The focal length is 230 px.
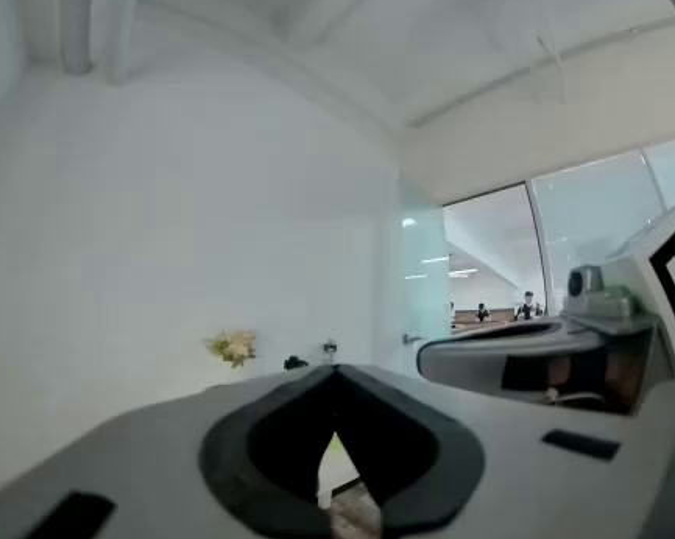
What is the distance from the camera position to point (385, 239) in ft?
5.55

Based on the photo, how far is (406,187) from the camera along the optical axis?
75.57 inches

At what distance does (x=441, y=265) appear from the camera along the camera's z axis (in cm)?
218.7

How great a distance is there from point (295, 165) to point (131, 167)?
80.5 cm

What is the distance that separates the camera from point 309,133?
4.303 ft

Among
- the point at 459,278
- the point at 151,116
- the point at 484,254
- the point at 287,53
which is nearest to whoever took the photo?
the point at 151,116

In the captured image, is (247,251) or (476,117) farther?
(476,117)

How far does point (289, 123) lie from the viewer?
3.994 feet

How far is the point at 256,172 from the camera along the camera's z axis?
1062 millimetres

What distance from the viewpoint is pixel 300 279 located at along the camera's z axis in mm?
1180

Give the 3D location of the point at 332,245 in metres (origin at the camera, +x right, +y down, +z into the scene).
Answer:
(-0.027, -0.139, 1.346)

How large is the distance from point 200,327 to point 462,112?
9.957 ft

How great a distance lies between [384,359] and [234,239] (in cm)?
121.5

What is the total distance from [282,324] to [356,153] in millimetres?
1269

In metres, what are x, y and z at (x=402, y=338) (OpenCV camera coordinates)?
(0.468, 0.500, 1.637)

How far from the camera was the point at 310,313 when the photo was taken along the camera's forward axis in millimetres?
1203

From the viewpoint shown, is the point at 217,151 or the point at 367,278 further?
the point at 367,278

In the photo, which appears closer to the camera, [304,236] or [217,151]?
[217,151]

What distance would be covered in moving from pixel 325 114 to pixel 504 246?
338.2 cm

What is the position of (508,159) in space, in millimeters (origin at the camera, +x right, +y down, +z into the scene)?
(1662, -1032, 1843)

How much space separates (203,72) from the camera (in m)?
0.88

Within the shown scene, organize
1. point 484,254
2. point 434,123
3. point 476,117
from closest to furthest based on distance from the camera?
point 476,117
point 434,123
point 484,254

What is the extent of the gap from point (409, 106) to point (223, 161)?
7.623 feet
